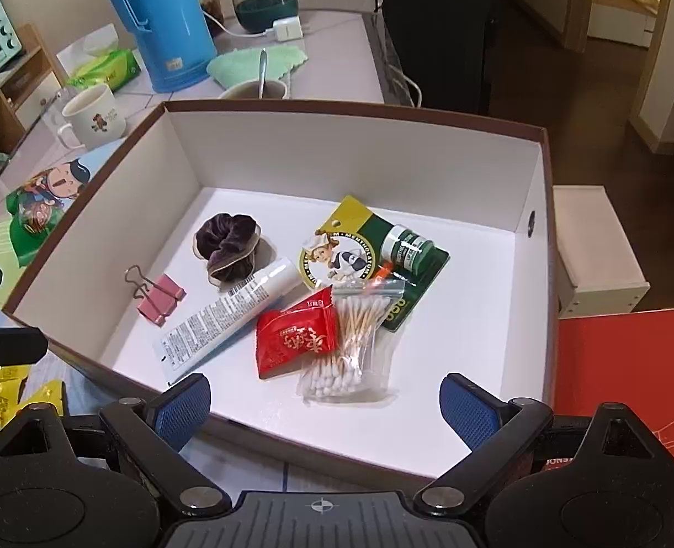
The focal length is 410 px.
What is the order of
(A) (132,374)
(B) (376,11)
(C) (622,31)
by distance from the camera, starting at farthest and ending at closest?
(C) (622,31) > (B) (376,11) > (A) (132,374)

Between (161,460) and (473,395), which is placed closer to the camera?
(161,460)

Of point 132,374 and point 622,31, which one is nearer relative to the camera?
point 132,374

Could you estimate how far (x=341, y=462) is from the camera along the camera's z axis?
162 mm

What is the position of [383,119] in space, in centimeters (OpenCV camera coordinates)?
(3.6, -11.7, 29.7)

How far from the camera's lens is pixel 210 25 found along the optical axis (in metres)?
0.67

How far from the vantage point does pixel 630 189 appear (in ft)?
4.44

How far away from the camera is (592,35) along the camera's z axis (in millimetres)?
2042

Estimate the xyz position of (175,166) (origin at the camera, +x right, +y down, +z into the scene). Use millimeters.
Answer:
(-163, -110, 388)

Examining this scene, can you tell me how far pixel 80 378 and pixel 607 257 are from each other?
1.00 metres

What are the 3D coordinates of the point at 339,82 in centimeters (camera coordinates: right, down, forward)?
(0.5, -27.6, 55.0)

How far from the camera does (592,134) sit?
1559mm

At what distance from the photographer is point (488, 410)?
97mm

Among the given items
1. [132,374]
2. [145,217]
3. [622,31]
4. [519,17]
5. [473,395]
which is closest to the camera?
[473,395]

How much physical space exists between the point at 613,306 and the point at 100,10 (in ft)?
5.70

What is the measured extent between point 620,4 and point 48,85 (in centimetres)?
324.8

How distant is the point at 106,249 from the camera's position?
31.6 centimetres

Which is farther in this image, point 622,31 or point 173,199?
point 622,31

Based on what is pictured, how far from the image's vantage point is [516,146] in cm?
27.6

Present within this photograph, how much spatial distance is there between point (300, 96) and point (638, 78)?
2.53 metres

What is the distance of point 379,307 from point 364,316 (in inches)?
0.50

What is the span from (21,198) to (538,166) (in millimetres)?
522

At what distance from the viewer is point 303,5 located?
1074mm
